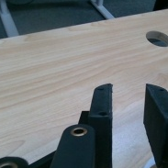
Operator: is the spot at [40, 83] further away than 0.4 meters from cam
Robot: no
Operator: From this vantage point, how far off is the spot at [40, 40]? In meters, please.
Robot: 0.322 meters
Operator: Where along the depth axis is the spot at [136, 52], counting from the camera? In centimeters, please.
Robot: 32.5 centimeters
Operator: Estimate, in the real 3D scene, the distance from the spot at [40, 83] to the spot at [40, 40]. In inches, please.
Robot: 3.5 inches
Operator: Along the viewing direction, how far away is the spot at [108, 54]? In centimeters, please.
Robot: 31.6 centimeters
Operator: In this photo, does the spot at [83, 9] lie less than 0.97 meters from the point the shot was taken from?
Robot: no
